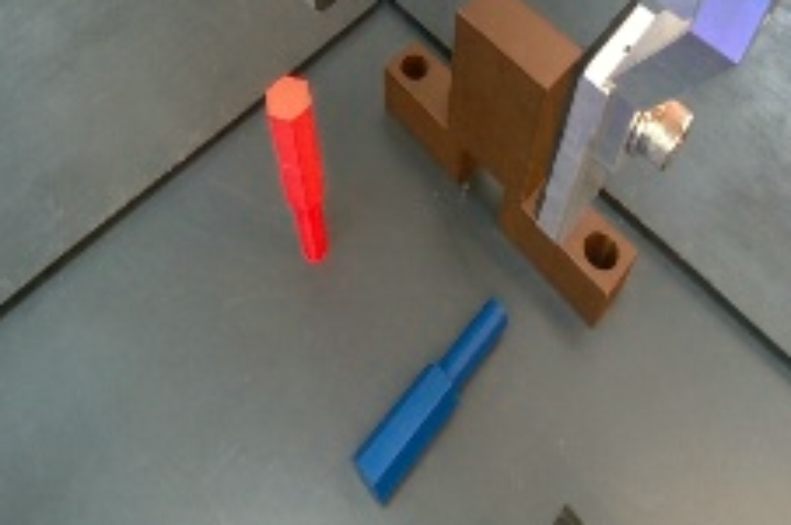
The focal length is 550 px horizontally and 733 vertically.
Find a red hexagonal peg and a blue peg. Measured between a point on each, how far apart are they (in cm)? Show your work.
Red hexagonal peg: pixel (299, 166), depth: about 27.3 cm
Blue peg: pixel (432, 404), depth: about 27.3 cm
Difference in the image plane: about 11.1 cm
Depth difference = 27.3 - 27.3 = 0.0 cm
Straight-line distance = sqrt(difference in the image plane^2 + depth difference^2) = sqrt(11.1^2 + 0.0^2) = 11.1 cm
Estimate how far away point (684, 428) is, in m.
0.288
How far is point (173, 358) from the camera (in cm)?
30.5
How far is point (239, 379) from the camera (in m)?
0.300
